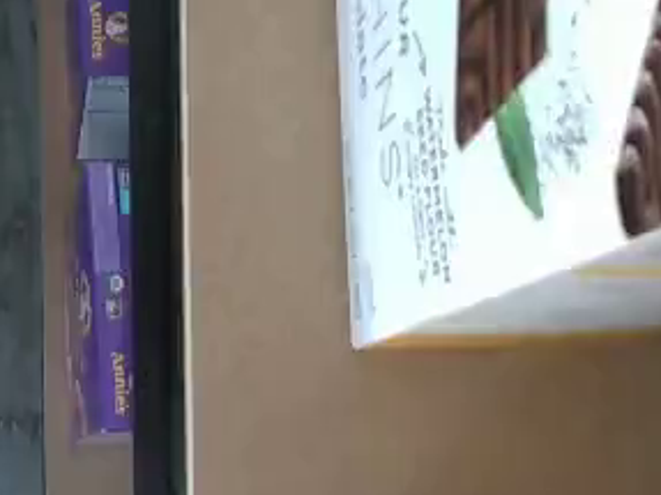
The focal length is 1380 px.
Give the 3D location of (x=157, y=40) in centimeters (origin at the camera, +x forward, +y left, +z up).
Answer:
(28.6, 3.5, 4.2)

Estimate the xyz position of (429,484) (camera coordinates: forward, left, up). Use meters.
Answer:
(0.252, -0.018, -0.043)

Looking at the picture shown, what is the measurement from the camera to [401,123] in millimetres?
216

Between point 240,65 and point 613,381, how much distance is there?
90 mm

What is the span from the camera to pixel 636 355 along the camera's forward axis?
10.38 inches

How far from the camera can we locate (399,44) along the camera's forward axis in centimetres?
21.6

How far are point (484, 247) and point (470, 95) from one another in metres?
0.02

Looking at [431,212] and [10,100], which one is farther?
[10,100]

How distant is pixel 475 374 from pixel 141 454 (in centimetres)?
8.2

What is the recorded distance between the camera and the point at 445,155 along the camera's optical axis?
0.20 metres

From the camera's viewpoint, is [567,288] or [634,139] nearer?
[634,139]

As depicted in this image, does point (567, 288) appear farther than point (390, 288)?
No

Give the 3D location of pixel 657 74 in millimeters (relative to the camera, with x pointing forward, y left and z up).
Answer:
(137, -31, 16)

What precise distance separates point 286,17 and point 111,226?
1.488 feet

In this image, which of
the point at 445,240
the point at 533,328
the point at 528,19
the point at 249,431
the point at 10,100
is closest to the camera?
the point at 528,19

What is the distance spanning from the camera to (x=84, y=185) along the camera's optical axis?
72.1 cm

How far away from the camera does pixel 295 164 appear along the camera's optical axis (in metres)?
0.26

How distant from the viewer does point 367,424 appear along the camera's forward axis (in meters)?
0.25

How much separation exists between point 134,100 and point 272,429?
0.306 feet

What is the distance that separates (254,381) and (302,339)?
0.01m

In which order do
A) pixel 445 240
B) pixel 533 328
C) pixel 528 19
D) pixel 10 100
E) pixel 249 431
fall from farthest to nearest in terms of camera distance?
1. pixel 10 100
2. pixel 249 431
3. pixel 533 328
4. pixel 445 240
5. pixel 528 19

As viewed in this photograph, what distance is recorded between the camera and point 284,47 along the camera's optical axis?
26.1cm

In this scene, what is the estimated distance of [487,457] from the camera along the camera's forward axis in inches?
10.03
